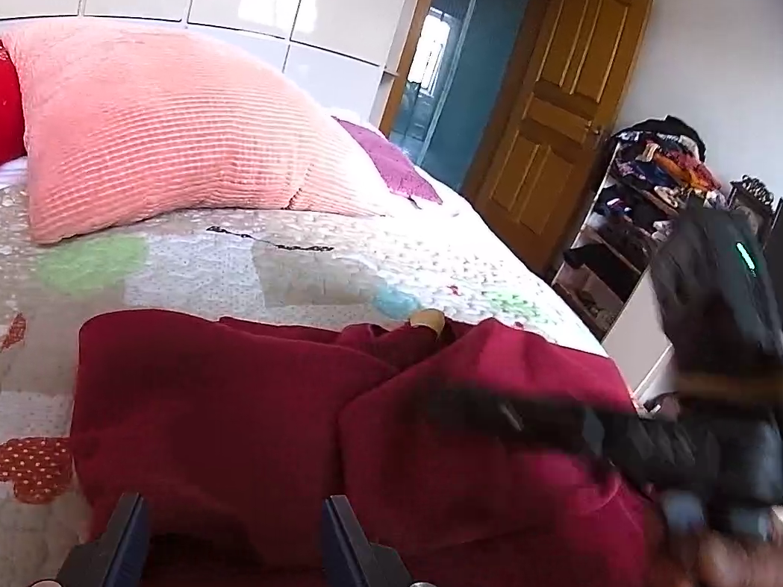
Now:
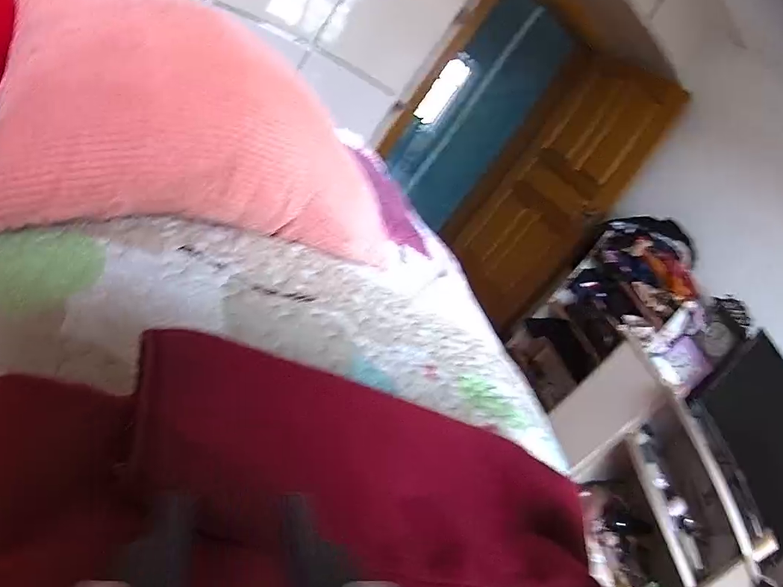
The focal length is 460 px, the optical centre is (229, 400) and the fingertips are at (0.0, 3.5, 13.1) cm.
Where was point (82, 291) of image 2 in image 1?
[135, 271]
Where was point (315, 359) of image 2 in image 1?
[343, 291]
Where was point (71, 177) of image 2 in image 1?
[103, 189]
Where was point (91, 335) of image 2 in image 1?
[150, 298]
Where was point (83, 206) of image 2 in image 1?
[119, 210]
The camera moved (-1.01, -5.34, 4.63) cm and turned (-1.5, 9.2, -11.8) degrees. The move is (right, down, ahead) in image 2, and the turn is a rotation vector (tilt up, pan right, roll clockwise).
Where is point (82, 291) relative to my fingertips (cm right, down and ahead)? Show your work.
Match in image 1: (135, 271)
Lens distortion: small
With the camera's turn undone = (135, 271) rotated by (1.5, -9.2, 11.8) degrees = (86, 227)
Parallax in y = 227 - 291 = -64 px
Pixels from centre = 227 - 400 = -173 px
Depth = (focal length × move down - pixels from centre × move ahead) / parallax = (460 × (-5.34) - (-173) × 4.63) / (-64) = (-2456.4 - (-800.99)) / (-64) = -1655.41 / (-64) = 25.9 cm
Right of the camera ≈ -8.8 cm
Down from the camera ≈ -6.5 cm
From the fingertips = (right, down, depth) - fingertips = (-8.8, -6.5, 25.9) - (0.0, 3.5, 13.1) = (-8.8, -10.0, 12.8) cm
Between the fingers? no
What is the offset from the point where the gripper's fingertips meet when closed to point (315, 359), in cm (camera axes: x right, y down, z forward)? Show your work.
Match in image 1: (343, 291)
Lens distortion: small
With the camera's turn undone = (343, 291) rotated by (1.5, -9.2, 11.8) degrees = (288, 299)
Parallax in y = 299 - 359 = -60 px
Pixels from centre = 299 - 400 = -101 px
Depth = (focal length × move down - pixels from centre × move ahead) / parallax = (460 × (-5.34) - (-101) × 4.63) / (-60) = (-2456.4 - (-467.63)) / (-60) = -1988.77 / (-60) = 33.1 cm
Right of the camera = (x - centre x) × depth / focal length = (315 - 229) × 33.1 / 460 = 6.2 cm
Down from the camera = (y - centre y) × depth / focal length = (359 - 400) × 33.1 / 460 = -3.0 cm
From the fingertips = (right, down, depth) - fingertips = (6.2, -3.0, 33.1) - (0.0, 3.5, 13.1) = (6.2, -6.5, 20.0) cm
Between the fingers? no
